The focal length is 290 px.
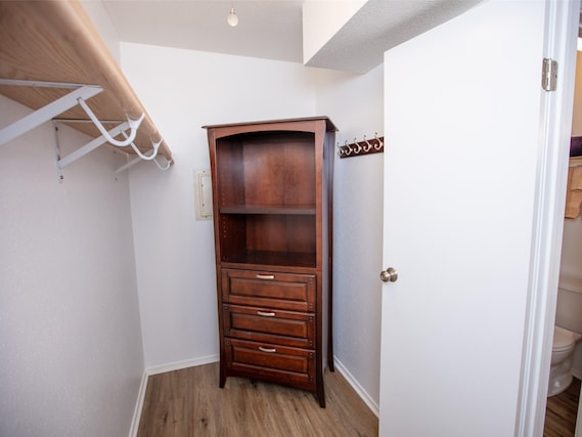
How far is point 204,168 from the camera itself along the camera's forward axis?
2120 millimetres

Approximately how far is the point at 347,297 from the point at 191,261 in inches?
46.7

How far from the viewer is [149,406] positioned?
6.02ft

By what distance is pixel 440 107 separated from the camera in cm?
105

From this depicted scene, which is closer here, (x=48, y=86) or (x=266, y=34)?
(x=48, y=86)

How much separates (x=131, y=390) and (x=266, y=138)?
1.80 metres

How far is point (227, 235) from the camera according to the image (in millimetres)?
1943

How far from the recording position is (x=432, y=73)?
1.07 metres

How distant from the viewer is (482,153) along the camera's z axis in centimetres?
94

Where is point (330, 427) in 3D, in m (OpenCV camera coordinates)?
(0.23, 1.21, 1.65)

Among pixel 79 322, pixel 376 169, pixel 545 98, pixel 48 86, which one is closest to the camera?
pixel 48 86

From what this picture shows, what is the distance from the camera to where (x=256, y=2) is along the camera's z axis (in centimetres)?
147

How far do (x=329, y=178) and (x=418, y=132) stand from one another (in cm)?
89

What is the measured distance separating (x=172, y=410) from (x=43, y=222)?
1522 mm

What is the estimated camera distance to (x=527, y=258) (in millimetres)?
850

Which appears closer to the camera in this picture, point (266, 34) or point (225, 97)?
point (266, 34)

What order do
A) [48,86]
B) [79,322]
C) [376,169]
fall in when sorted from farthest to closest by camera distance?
1. [376,169]
2. [79,322]
3. [48,86]

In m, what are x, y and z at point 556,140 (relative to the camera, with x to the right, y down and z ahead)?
(0.76, -0.22, 0.80)

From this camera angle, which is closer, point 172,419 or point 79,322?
point 79,322

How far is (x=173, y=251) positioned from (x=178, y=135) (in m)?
0.84

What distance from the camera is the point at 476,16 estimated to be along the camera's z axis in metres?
0.93

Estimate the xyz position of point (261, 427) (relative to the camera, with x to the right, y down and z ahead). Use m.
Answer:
(-0.17, 1.21, 1.66)

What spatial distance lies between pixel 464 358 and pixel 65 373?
1.35m
